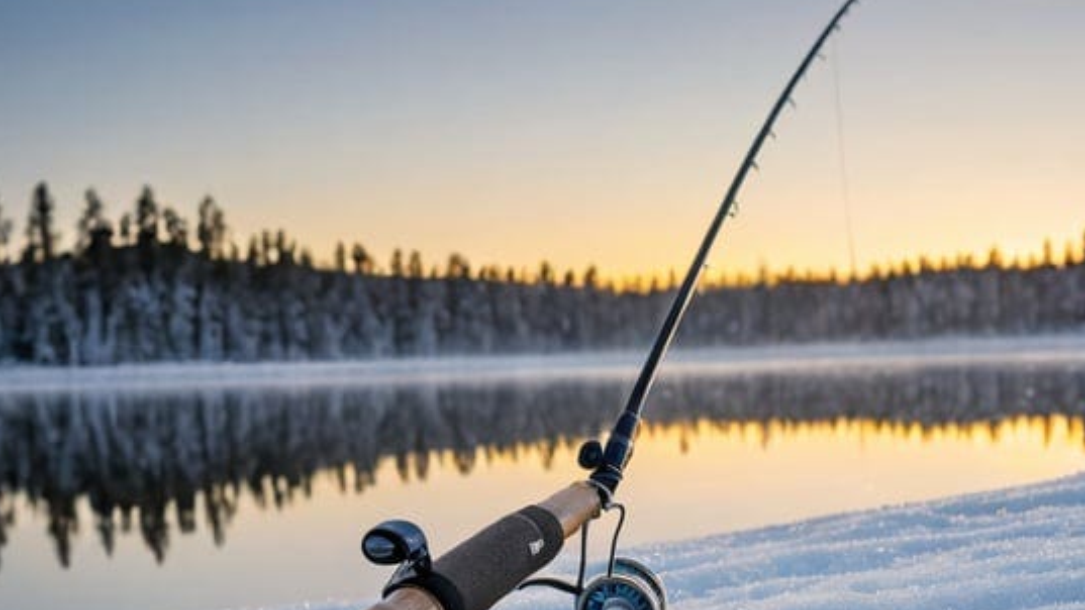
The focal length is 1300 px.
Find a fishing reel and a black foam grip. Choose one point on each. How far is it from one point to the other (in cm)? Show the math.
Fishing reel: pixel (613, 598), depth ≈ 84.7 cm
Black foam grip: pixel (491, 564), depth ≈ 83.1 cm
Offset in the image plane ≈ 8.1 cm
Depth offset = 84.7 - 83.1 = 1.6 cm
Straight-line distance = √(offset in the image plane² + depth offset²) = √(8.1² + 1.6²) = 8.3 cm
